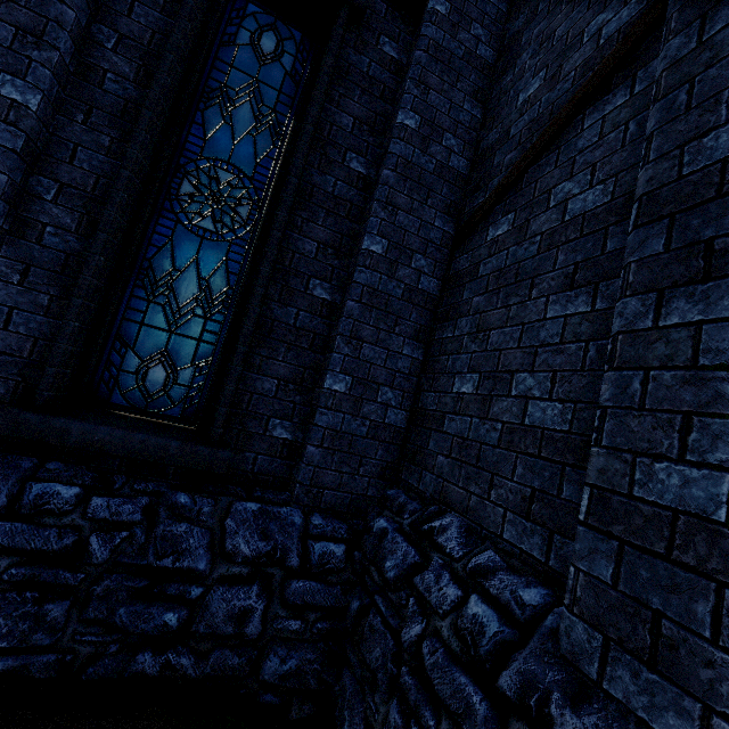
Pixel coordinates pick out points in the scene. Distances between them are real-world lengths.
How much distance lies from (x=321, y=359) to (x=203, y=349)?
1.21 m

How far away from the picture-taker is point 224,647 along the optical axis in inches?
108

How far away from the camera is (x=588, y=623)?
5.04 feet

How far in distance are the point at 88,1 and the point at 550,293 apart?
14.8ft

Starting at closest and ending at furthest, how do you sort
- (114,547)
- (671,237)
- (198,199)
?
(671,237) → (114,547) → (198,199)

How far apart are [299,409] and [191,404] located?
3.51 feet

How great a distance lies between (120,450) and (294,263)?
7.61 ft

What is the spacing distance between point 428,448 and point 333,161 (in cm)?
320

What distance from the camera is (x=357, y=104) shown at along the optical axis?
4.08 m

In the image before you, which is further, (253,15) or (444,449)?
(253,15)

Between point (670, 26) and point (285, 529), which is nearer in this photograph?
point (670, 26)

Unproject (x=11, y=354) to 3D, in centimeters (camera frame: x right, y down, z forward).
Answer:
(-287, -8, 296)

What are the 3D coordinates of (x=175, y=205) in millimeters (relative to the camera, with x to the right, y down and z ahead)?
(-1904, -1605, 3682)

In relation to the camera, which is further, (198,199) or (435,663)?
(198,199)

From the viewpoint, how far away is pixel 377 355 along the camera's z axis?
376 centimetres

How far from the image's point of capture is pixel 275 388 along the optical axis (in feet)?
12.0

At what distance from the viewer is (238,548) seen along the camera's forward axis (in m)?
2.99

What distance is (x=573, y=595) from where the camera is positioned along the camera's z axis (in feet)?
5.33

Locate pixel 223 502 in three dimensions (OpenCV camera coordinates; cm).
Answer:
(-127, 125, 328)

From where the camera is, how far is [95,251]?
10.1 ft

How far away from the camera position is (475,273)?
12.1ft

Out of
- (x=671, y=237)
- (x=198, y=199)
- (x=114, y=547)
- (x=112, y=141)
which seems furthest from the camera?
(x=198, y=199)

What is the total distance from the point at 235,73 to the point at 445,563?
5.10 metres
